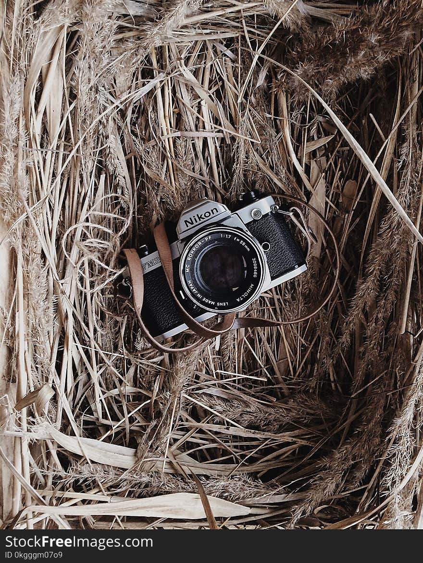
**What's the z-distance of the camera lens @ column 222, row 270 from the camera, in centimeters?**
The depth is 50.8 centimeters.

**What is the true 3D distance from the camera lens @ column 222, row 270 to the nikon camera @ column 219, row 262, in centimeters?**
My estimate is 0.7 centimeters.

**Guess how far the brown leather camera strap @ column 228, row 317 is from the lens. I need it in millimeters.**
Looks like 498 millimeters.

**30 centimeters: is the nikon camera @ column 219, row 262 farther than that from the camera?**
yes

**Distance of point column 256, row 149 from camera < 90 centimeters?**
yes

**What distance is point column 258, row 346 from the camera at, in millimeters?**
Approximately 556 millimeters.

